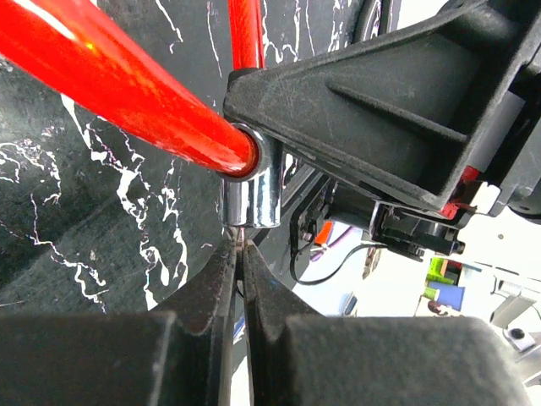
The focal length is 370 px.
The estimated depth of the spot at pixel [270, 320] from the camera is 2.9 inches.
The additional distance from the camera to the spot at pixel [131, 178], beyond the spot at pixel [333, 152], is 1.8 inches.
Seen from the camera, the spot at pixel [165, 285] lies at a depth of 8.6 inches.
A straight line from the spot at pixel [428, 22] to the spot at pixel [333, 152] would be 2.1 inches long.
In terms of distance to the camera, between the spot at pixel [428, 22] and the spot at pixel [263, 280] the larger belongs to the spot at pixel [428, 22].
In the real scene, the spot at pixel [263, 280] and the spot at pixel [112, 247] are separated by 4.1 inches, point to point.
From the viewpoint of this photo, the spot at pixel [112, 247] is 6.8 inches away.
